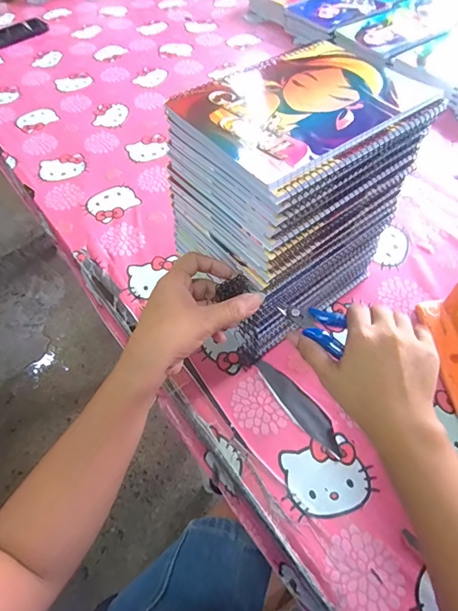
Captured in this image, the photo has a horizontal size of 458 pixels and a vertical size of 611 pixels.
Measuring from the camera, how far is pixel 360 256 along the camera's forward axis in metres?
0.48

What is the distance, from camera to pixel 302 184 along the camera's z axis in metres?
0.30

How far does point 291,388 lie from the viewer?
445 mm

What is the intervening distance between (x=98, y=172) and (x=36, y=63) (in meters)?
0.47

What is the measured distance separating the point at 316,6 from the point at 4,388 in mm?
1497

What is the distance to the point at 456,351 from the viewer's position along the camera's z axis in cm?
45.0

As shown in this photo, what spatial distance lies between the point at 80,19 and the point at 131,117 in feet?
1.75

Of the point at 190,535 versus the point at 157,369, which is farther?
the point at 190,535

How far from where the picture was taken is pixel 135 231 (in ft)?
1.97

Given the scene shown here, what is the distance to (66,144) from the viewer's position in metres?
0.74

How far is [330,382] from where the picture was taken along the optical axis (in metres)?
0.33

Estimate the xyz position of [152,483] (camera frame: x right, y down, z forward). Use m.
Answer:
(-0.228, 0.531, 1.194)

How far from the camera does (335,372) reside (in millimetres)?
331

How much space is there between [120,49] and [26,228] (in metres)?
1.03

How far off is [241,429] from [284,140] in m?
0.28

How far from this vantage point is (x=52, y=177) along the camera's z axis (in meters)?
0.68

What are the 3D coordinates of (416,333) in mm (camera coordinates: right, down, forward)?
(164, 25, 348)

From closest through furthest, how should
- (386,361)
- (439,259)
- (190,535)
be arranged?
(386,361), (190,535), (439,259)

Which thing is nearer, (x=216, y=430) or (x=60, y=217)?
(x=216, y=430)

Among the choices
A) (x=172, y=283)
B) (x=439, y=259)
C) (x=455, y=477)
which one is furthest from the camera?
(x=439, y=259)

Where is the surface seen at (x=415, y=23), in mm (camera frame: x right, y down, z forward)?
(409, -617, 880)

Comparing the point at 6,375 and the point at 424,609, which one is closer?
the point at 424,609

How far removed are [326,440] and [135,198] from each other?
464 mm
